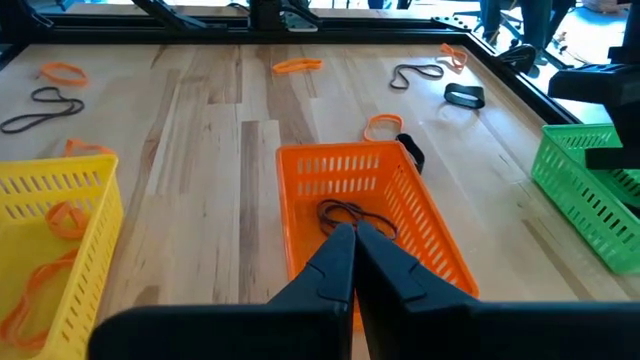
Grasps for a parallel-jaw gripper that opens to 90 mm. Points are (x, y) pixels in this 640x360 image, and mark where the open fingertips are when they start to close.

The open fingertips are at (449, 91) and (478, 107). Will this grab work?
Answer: No

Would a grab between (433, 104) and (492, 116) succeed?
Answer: No

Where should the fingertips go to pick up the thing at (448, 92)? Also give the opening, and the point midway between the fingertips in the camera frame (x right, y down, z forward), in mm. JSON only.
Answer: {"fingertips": [[435, 92], [491, 105]], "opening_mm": 78, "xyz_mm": [194, -115, 458]}

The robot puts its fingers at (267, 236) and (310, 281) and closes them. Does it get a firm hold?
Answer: No

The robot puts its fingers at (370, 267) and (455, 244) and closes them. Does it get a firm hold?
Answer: No

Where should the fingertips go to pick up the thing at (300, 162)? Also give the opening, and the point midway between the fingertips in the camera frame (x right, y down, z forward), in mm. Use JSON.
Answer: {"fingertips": [[392, 245], [461, 249]], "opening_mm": 54, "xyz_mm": [78, 51, 250]}

